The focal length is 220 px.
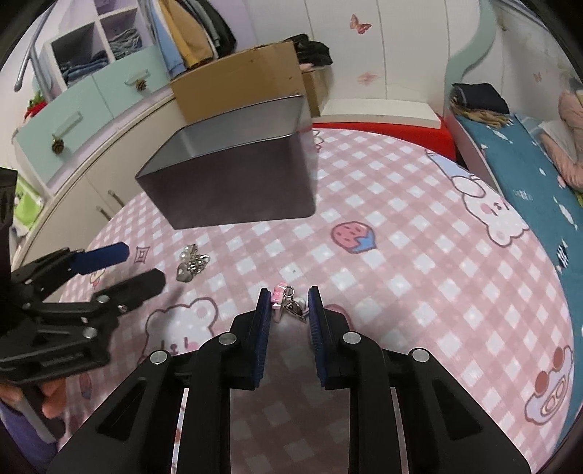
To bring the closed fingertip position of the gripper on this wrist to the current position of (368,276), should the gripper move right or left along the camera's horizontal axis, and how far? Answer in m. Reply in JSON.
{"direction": "right", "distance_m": 0.048}

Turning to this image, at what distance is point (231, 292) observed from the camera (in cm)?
14.6

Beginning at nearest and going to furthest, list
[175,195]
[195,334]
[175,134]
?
1. [195,334]
2. [175,195]
3. [175,134]

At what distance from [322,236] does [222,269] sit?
0.249ft

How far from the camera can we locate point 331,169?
20.3 cm

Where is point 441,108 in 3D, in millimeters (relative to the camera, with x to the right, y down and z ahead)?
(951, -832, 967)

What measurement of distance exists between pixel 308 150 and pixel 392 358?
0.466ft

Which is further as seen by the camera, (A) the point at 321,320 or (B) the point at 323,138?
(B) the point at 323,138

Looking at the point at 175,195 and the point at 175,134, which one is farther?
the point at 175,134

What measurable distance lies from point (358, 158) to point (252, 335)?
7.54 inches

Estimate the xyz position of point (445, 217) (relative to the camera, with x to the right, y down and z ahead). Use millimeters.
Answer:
(120, -19, 140)

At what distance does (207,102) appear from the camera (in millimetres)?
711

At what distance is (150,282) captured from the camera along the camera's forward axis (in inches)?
4.85

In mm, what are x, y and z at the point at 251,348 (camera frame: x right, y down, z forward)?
(-13, 39, 76)

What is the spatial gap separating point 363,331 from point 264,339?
5.6cm

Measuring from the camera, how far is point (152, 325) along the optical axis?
0.14 metres

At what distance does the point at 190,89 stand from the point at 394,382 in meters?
0.98

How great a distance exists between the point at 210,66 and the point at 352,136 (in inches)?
27.00

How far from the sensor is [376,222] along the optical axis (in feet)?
0.50

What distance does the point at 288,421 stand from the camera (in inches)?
3.52

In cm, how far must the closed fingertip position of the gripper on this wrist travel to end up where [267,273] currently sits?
3.0

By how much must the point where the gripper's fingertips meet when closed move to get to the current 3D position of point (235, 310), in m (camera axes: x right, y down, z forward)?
(-0.034, 0.007, 0.008)

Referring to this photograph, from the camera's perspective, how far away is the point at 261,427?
8.9cm

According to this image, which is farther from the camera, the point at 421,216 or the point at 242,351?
the point at 421,216

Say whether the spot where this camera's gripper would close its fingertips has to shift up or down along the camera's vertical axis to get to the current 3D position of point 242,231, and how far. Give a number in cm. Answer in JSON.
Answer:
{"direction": "up", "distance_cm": 4.6}

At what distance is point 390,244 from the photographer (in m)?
0.14

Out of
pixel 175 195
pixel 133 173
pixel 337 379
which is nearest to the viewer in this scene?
pixel 337 379
